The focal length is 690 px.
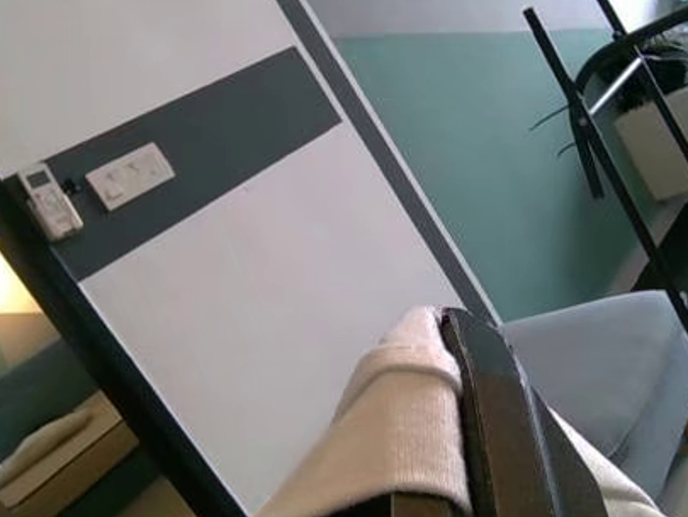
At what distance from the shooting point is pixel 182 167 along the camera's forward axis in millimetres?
1305

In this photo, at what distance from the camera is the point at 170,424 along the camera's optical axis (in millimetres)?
1208

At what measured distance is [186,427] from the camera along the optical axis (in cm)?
121.9

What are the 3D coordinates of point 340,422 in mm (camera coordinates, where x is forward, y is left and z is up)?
(82, 0, -19)

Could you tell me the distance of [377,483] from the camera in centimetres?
6.8

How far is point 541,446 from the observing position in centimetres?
7.3

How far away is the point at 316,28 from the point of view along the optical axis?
1533 mm

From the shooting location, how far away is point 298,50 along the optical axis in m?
1.51

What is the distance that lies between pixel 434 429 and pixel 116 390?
121.8cm

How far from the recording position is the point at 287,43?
4.942ft

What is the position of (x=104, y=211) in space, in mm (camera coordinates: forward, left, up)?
(1209, 413, 81)

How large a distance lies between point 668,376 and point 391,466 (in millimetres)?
1268

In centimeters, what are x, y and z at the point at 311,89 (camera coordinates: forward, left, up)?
(151.6, 7.0, 37.4)

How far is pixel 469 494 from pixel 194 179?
1291 millimetres

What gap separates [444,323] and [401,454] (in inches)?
1.16

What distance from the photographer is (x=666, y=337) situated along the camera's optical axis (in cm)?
120.7

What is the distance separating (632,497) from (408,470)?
3.3 centimetres
